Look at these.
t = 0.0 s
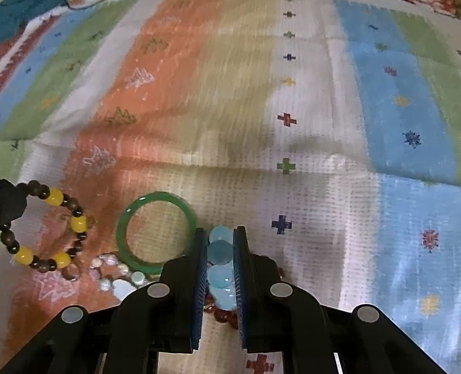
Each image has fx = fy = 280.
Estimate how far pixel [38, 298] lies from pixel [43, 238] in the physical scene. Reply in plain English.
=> 0.061 m
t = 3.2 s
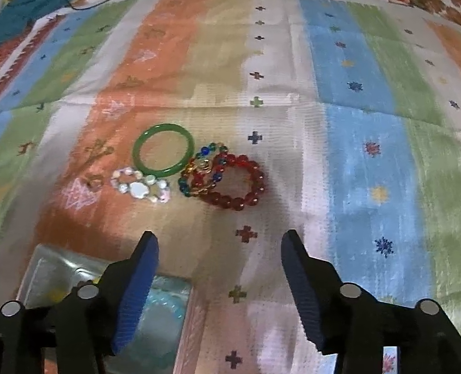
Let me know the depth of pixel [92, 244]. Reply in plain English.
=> 0.258 m, roughly.
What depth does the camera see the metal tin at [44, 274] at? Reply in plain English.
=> I'd estimate 0.193 m.
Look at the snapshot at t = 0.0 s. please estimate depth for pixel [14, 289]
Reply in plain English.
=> That's 0.200 m.
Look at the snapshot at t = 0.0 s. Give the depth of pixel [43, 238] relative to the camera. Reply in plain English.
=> Its depth is about 0.229 m.
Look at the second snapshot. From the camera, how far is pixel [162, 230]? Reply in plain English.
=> Close to 0.265 m.
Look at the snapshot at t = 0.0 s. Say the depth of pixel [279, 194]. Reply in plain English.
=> Close to 0.235 m.
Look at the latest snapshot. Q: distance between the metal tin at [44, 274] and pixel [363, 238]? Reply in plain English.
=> Around 0.293 m.
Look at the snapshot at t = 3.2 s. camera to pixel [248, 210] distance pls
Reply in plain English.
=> It's roughly 0.268 m from the lens.
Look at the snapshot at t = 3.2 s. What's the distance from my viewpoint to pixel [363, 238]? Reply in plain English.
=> 0.246 m from the camera.
